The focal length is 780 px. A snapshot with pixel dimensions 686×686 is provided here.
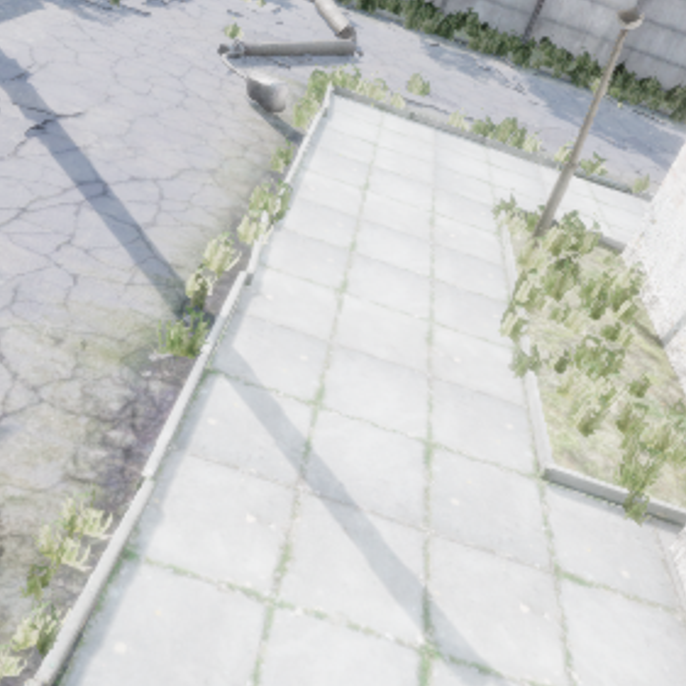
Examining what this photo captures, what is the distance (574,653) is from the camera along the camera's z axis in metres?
5.48

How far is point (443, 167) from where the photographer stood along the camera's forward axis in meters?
12.7

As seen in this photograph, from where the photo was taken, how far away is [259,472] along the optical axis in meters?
5.86

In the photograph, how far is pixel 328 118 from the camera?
12.9 metres

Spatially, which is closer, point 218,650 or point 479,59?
point 218,650

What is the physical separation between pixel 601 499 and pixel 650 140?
47.9ft

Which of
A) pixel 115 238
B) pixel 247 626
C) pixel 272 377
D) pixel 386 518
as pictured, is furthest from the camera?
pixel 115 238

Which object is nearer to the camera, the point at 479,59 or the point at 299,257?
the point at 299,257

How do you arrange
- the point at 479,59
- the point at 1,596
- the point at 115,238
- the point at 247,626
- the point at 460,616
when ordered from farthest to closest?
the point at 479,59
the point at 115,238
the point at 460,616
the point at 247,626
the point at 1,596

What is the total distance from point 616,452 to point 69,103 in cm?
788

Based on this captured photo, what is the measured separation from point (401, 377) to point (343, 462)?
4.78 ft

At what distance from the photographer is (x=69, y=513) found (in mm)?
4854

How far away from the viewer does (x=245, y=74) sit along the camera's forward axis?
13.5m

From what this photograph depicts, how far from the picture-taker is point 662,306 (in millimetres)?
10071

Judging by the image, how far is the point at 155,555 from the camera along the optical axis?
5001 millimetres

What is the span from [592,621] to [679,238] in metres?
6.09

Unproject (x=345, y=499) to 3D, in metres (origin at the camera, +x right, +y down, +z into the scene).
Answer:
(0.01, 1.13, 5.93)

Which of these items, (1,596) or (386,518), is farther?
(386,518)

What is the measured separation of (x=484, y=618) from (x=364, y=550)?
90 cm

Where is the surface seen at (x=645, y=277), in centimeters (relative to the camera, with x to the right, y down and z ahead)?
(404, -93, 1056)

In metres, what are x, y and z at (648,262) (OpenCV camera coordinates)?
(4.20, -1.16, 10.87)

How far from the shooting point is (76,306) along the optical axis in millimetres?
6728

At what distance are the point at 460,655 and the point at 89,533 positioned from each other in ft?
8.07
